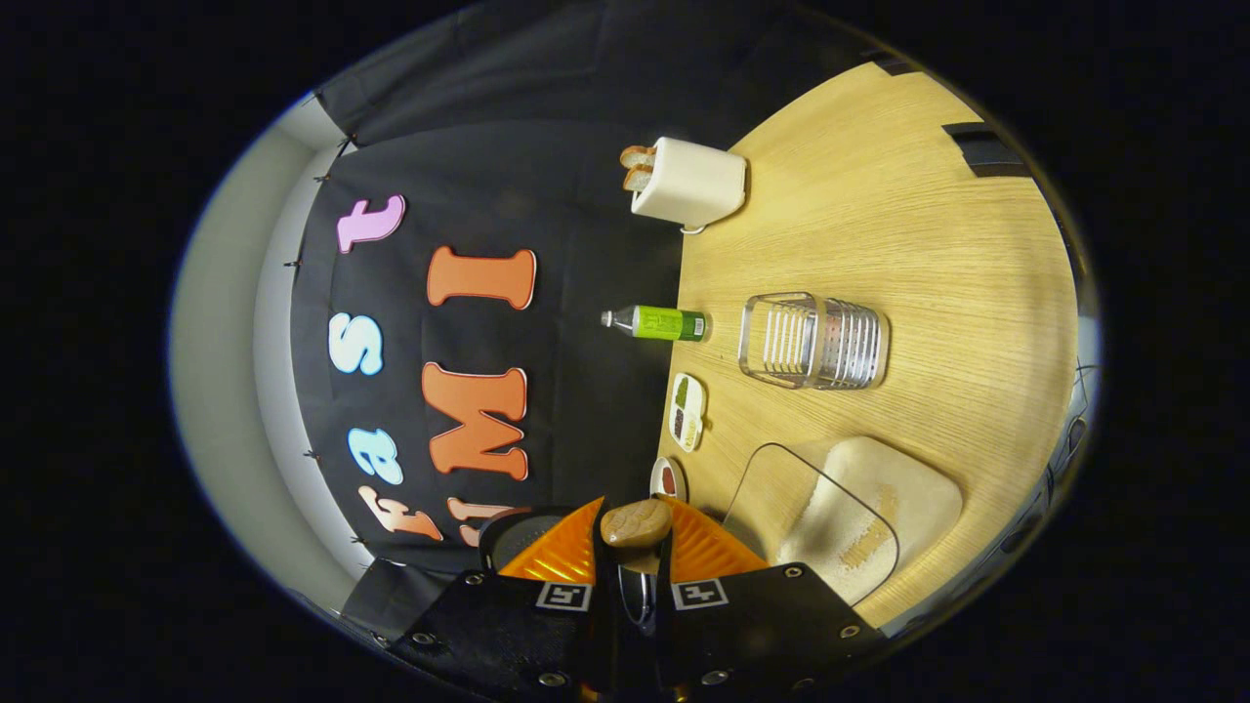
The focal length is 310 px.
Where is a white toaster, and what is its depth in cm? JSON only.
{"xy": [687, 181], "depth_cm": 37.7}
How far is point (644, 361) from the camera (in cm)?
84.3
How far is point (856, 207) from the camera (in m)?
0.215
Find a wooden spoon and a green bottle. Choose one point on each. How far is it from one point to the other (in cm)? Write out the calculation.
Wooden spoon: at (635, 524), depth ≈ 10.4 cm
Green bottle: at (659, 323), depth ≈ 55.2 cm
Offset across the image ≈ 15.4 cm
Depth offset = 55.2 - 10.4 = 44.8 cm
Distance = sqrt(offset across the image^2 + depth offset^2) = sqrt(15.4^2 + 44.8^2) = 47.4 cm
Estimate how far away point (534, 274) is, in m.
0.745
